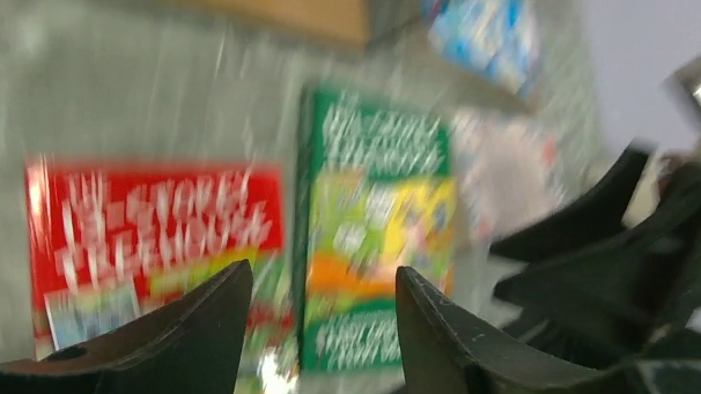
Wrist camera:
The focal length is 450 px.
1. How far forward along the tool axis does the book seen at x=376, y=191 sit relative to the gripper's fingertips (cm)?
15.0 cm
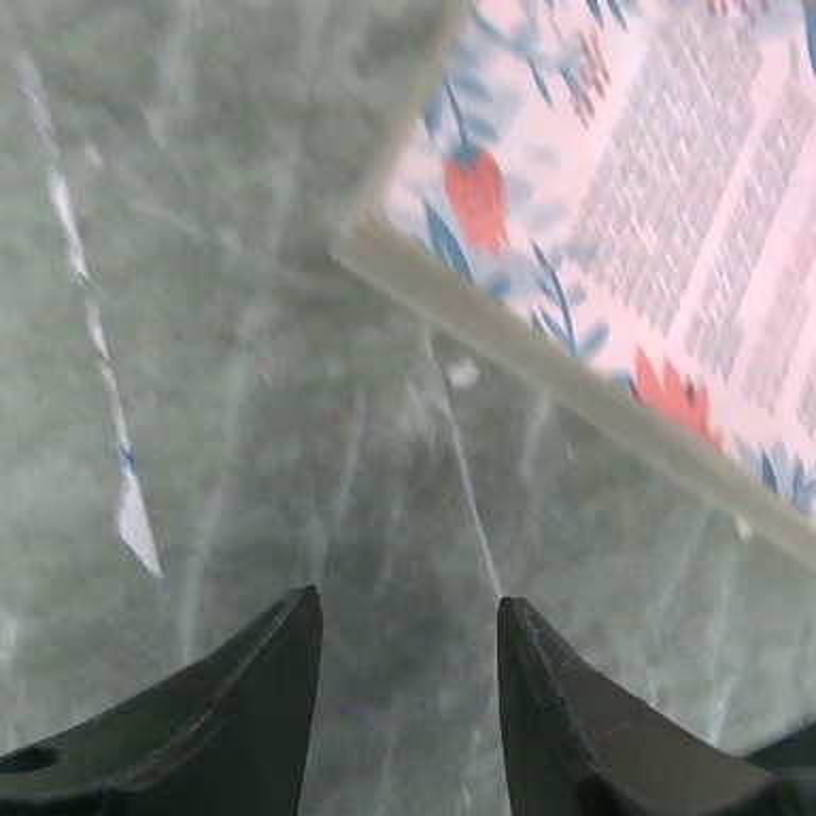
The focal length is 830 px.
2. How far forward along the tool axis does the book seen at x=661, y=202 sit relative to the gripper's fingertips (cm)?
11.0 cm
